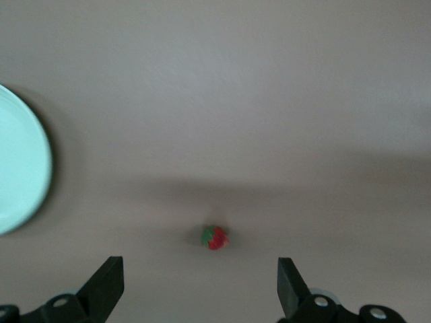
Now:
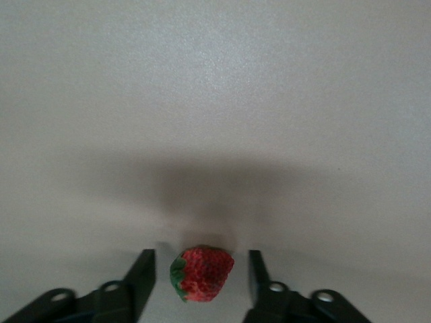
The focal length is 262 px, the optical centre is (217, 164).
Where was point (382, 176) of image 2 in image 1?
[309, 178]
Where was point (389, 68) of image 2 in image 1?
[304, 131]
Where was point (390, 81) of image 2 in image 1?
[306, 136]
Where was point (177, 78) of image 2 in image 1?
[212, 145]
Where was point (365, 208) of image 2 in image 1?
[304, 194]
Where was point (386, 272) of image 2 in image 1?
[319, 224]
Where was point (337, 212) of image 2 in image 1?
[291, 197]
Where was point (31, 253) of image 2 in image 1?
[148, 234]
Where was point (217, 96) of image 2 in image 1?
[230, 151]
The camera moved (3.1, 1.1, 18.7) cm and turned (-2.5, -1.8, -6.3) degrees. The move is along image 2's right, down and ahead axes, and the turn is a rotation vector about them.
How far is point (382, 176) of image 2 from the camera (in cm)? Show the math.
Match in image 1: (309, 178)
Lens distortion: small
Without the rotation = (309, 178) rotated by (2.5, 1.8, 6.3) degrees = (317, 177)
Shift in x = 317 − 382 = -65 px
Pixels from centre = 317 − 217 = 100 px
Depth = (focal length × move right − pixels from centre × move ahead) / shift = (262 × 3.1 − 100 × 18.7) / (-65) = (812.2 − 1870) / (-65) = -1057.8 / (-65) = 16.3 cm
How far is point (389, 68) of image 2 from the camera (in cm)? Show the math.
Match in image 1: (304, 131)
Lens distortion: small
Without the rotation = (304, 131) rotated by (2.5, 1.8, 6.3) degrees = (318, 129)
Shift in x = 318 − 389 = -71 px
Pixels from centre = 318 − 217 = 101 px
Depth = (focal length × move right − pixels from centre × move ahead) / shift = (262 × 3.1 − 101 × 18.7) / (-71) = (812.2 − 1888.7) / (-71) = -1076.5 / (-71) = 15.2 cm
